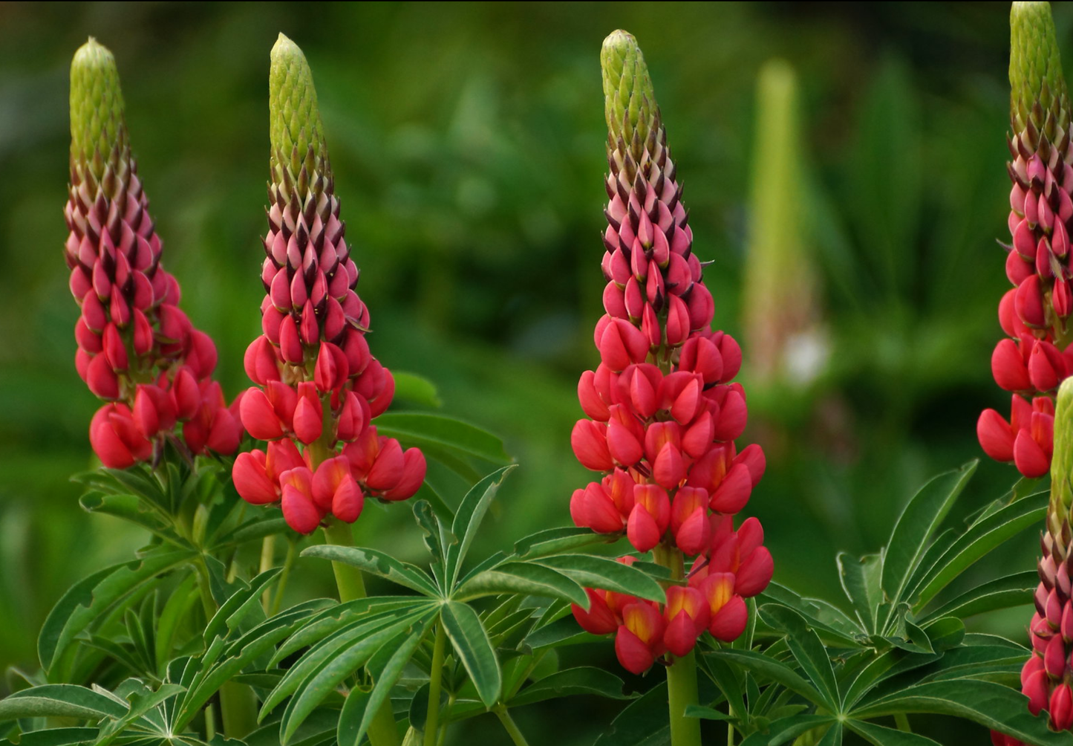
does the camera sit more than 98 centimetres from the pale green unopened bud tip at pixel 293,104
no
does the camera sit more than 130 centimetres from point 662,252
no
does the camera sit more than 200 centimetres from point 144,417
no
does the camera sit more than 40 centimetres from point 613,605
yes
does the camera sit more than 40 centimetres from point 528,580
yes
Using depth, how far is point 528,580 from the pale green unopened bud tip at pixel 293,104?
0.213 metres
